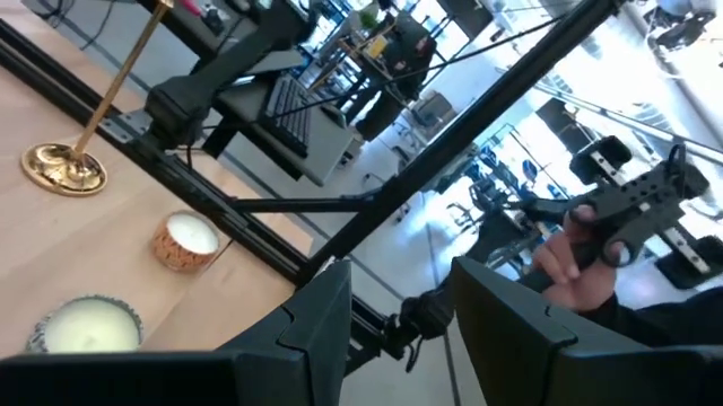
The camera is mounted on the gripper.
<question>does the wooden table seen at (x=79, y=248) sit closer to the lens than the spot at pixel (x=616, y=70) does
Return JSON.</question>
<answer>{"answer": true}</answer>
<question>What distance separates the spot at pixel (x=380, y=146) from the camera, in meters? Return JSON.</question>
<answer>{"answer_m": 4.747}</answer>
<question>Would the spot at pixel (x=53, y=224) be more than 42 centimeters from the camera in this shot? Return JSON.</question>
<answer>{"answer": false}</answer>
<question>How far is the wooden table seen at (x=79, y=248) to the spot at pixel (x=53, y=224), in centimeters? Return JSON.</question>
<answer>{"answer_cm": 2.9}</answer>
